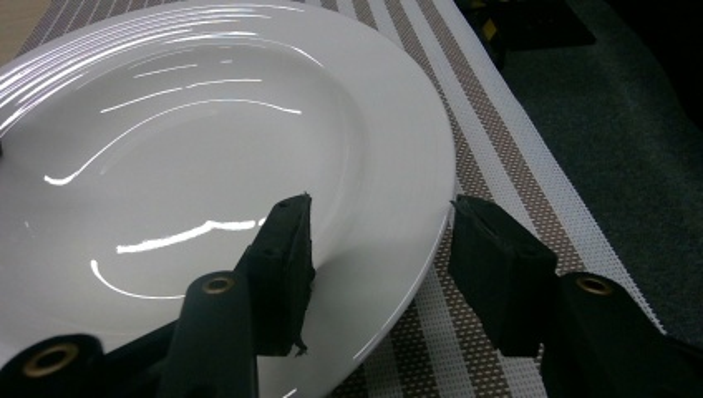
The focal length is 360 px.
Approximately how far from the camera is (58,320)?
10.2 centimetres

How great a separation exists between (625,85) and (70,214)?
1476 millimetres

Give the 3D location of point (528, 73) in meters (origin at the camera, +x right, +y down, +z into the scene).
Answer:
(0.600, -0.423, 1.213)

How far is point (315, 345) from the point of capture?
0.251 feet

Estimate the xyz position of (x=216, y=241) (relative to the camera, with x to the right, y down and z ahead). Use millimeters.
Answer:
(-48, 15, 129)

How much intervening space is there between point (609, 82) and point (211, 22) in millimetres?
1376

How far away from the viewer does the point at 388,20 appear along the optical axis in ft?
0.815

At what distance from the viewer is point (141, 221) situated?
5.32 inches

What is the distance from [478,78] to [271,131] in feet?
0.402

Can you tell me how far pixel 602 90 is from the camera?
115.0 cm

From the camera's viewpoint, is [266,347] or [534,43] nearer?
[266,347]

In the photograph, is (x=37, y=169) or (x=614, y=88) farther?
(x=614, y=88)

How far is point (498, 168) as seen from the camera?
169mm

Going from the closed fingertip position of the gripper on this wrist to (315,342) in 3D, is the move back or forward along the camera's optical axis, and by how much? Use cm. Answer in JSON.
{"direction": "back", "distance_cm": 3.6}

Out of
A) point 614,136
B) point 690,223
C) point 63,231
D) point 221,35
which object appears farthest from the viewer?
point 614,136

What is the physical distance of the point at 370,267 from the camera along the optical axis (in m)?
0.089

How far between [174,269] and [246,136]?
0.253 ft

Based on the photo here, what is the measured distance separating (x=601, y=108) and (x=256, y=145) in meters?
1.262

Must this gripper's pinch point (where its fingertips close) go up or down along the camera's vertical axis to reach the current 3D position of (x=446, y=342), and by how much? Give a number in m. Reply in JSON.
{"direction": "down", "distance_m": 0.043}

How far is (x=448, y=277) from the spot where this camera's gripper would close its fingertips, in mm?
44

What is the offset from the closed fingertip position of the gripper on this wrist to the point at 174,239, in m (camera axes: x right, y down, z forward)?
(-0.072, 0.008, 0.016)

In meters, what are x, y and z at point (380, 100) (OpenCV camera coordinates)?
(0.012, -0.041, 0.149)

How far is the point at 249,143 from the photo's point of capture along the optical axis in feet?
0.566

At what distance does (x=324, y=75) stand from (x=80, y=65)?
120 millimetres

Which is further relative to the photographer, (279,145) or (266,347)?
(279,145)

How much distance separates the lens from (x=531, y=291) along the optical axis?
67mm

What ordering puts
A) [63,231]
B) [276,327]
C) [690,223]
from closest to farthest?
1. [276,327]
2. [63,231]
3. [690,223]
